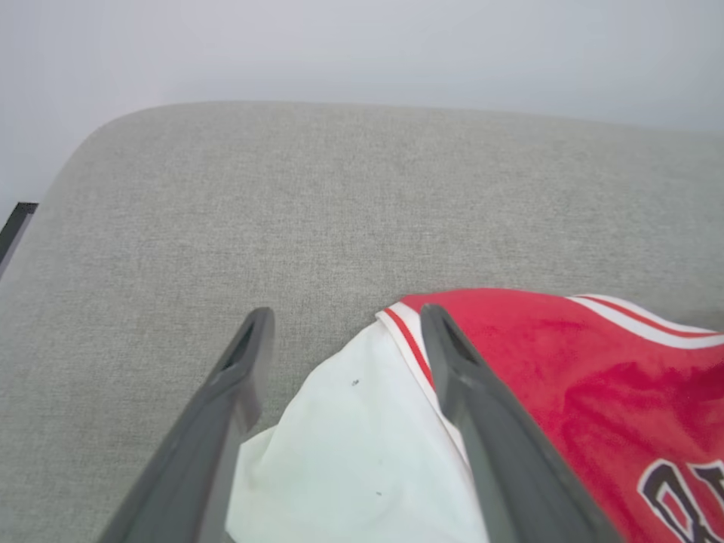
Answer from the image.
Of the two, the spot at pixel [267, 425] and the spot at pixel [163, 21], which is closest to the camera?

the spot at pixel [267, 425]

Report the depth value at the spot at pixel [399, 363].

approx. 18.8 cm

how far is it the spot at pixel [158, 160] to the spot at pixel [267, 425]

approx. 22.7 cm

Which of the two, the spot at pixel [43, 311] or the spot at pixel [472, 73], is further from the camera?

the spot at pixel [472, 73]

